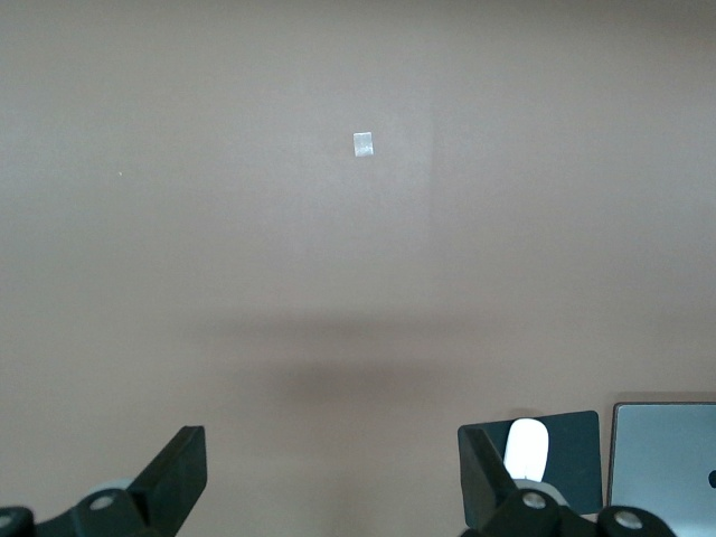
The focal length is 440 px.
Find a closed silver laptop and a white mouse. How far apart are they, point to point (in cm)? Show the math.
Closed silver laptop: pixel (666, 463), depth ≈ 62.9 cm
White mouse: pixel (528, 449), depth ≈ 61.5 cm
Difference across the image ≈ 20.9 cm
Depth difference = 62.9 - 61.5 = 1.4 cm
Distance = sqrt(difference across the image^2 + depth difference^2) = sqrt(20.9^2 + 1.4^2) = 20.9 cm
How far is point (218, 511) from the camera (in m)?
0.641
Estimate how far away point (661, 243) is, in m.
0.596
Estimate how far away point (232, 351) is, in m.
0.611
